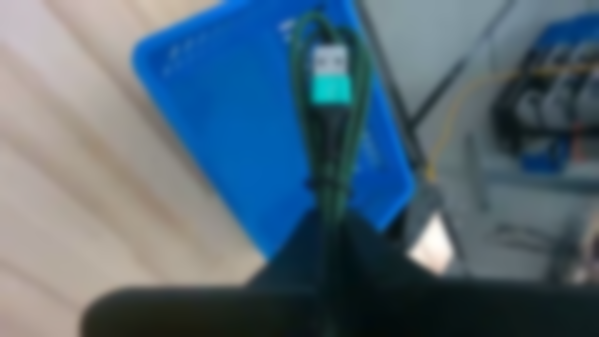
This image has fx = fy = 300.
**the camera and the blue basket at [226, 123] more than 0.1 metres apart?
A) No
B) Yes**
B

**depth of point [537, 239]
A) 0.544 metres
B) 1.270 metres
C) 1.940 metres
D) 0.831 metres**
B

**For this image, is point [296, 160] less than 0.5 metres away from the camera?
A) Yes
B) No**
A

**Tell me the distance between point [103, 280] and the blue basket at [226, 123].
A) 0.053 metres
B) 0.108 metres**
B

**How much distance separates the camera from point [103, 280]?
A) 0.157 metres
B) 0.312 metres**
A

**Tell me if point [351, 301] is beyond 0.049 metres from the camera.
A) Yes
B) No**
A

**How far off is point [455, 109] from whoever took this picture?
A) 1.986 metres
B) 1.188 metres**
A

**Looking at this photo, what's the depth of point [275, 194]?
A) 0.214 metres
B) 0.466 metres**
A

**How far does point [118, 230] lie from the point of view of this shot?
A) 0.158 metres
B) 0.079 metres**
A

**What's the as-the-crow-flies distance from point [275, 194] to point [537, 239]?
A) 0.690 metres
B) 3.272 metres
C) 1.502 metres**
C

